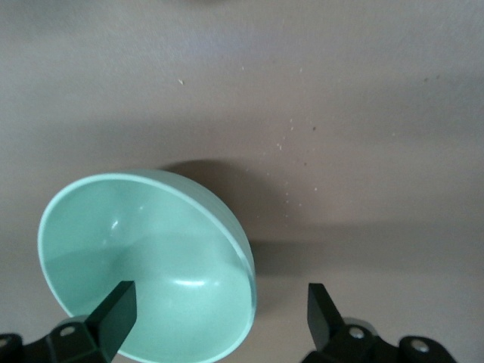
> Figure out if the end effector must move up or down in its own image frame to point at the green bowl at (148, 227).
up
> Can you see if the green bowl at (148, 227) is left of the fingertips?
yes
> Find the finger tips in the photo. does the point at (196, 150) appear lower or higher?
higher
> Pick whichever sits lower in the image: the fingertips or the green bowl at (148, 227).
the fingertips
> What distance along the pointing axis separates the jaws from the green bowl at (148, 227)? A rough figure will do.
53 mm
